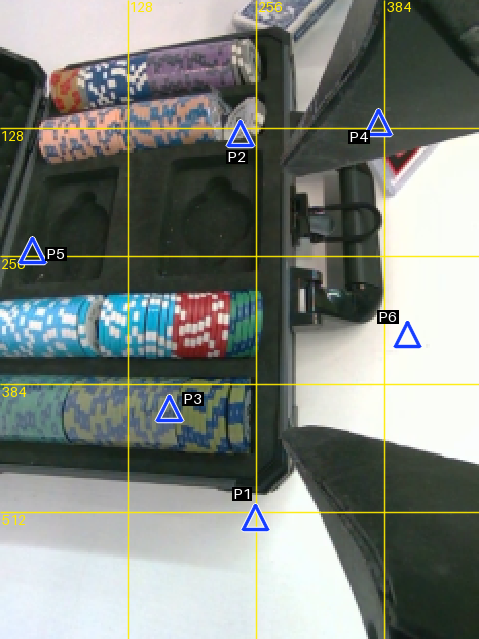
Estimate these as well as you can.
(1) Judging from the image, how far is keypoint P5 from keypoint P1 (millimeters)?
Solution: 241 mm
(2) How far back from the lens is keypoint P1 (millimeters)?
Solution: 263 mm
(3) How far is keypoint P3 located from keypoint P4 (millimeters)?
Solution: 171 mm
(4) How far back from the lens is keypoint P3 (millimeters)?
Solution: 226 mm
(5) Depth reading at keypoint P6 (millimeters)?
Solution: 276 mm
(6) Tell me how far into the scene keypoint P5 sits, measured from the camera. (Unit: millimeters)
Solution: 314 mm
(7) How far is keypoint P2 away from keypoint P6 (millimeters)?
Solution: 180 mm
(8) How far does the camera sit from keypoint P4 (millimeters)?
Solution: 102 mm
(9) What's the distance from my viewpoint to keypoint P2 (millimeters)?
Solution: 300 mm
